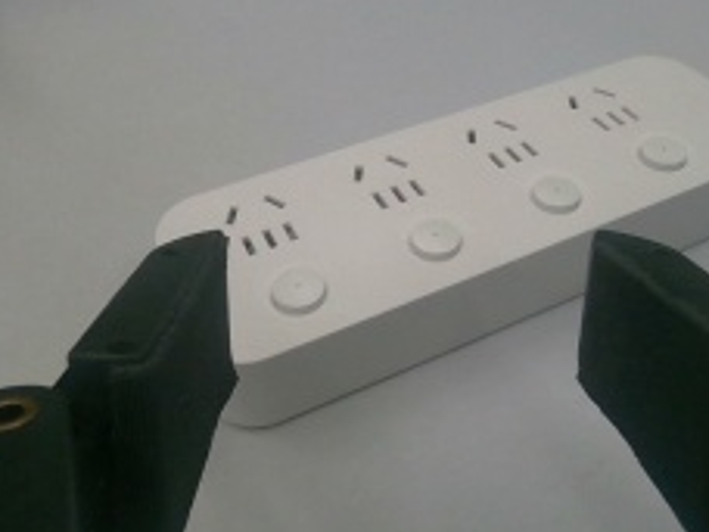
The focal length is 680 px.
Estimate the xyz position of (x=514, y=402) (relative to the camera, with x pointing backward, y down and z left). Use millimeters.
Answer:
(-194, 38, -45)

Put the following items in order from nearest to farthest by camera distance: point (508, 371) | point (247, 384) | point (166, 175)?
point (247, 384) < point (508, 371) < point (166, 175)

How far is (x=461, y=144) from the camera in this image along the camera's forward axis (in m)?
0.221

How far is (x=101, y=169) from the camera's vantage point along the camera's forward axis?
10.43 inches

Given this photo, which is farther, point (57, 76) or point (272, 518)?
point (57, 76)

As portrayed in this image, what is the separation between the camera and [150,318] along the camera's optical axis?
0.077 meters

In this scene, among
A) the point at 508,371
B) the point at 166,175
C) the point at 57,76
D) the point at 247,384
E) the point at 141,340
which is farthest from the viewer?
the point at 57,76

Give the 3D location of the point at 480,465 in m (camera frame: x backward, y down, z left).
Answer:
(-0.182, 0.052, -0.033)

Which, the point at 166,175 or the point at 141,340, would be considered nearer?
the point at 141,340

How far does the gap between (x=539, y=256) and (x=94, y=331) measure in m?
0.142

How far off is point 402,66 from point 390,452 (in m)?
0.192

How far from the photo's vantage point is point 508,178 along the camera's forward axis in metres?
0.210

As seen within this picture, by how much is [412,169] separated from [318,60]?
127 mm

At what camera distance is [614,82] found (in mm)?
243

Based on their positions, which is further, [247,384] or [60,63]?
[60,63]

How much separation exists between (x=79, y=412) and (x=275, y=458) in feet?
0.390

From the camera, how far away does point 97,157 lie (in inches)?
10.63

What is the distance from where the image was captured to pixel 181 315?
0.079 meters

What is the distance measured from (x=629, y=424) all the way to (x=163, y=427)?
5.9cm

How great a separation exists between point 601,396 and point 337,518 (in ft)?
0.318

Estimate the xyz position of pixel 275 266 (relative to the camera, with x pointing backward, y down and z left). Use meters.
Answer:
(-0.187, 0.000, 0.022)

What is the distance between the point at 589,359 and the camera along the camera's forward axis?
0.328 ft

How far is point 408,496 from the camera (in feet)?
0.578
